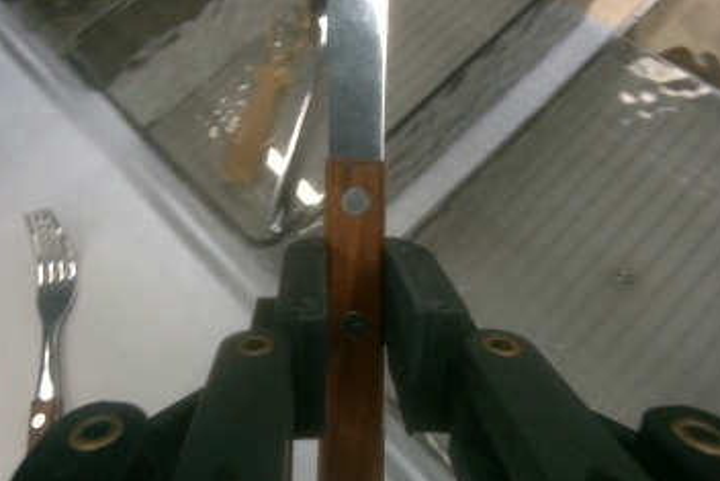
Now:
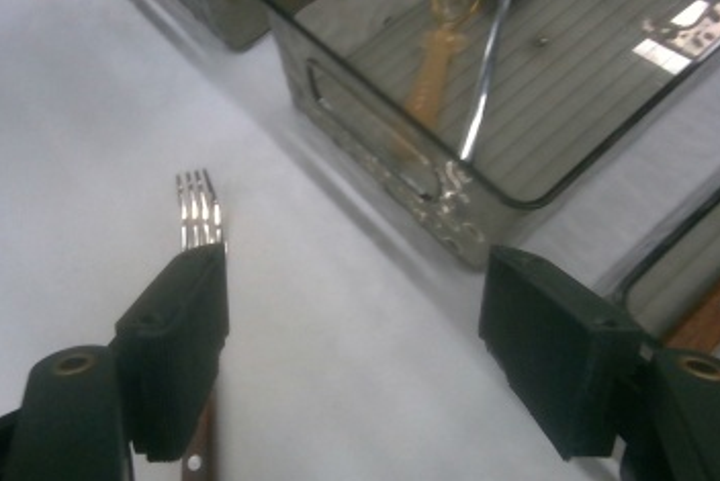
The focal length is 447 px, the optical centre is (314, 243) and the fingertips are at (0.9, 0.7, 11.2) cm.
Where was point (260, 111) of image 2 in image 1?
[113, 147]
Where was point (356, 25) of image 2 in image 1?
[194, 63]
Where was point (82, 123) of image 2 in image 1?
out of view
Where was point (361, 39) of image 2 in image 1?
[205, 74]
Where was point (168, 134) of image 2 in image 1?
[27, 173]
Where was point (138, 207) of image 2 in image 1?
out of view
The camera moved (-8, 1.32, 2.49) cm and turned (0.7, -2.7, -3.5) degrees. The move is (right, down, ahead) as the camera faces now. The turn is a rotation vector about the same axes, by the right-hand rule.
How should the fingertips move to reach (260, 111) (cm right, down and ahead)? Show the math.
In image 1: (113, 147)
Lens distortion: small
Corrected for the turn = (113, 147) rotated by (-0.7, 2.7, 3.5) degrees = (144, 143)
Disparity in x = 144 - 260 = -116 px
Pixels from centre = 144 - 314 = -170 px
Depth = (focal length * move right - pixels from centre * move ahead) / disparity = (447 * (-8) - (-170) * 2.49) / (-116) = (-3576 - (-423.3)) / (-116) = -3152.7 / (-116) = 27.2 cm
Right of the camera = (x - centre x) * depth / focal length = (260 - 314) * 27.2 / 447 = -3.3 cm
Down from the camera = (y - centre y) * depth / focal length = (111 - 243) * 27.2 / 447 = -8.0 cm
From the fingertips = (right, down, depth) - fingertips = (-3.3, -8.0, 27.2) - (0.9, 0.7, 11.2) = (-4.2, -8.7, 16.0) cm
Is that point where the fingertips would close? no
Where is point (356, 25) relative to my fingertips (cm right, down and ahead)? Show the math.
In image 1: (194, 63)
Lens distortion: small
Corrected for the turn = (194, 63) rotated by (-0.7, 2.7, 3.5) degrees = (228, 65)
Disparity in x = 228 - 356 = -128 px
Pixels from centre = 228 - 314 = -86 px
Depth = (focal length * move right - pixels from centre * move ahead) / disparity = (447 * (-8) - (-86) * 2.49) / (-128) = (-3576 - (-214.14)) / (-128) = -3361.86 / (-128) = 26.3 cm
Right of the camera = (x - centre x) * depth / focal length = (356 - 314) * 26.3 / 447 = 2.5 cm
Down from the camera = (y - centre y) * depth / focal length = (25 - 243) * 26.3 / 447 = -12.8 cm
From the fingertips = (right, down, depth) - fingertips = (2.5, -12.8, 26.3) - (0.9, 0.7, 11.2) = (1.6, -13.5, 15.1) cm
Is that point where the fingertips would close? no
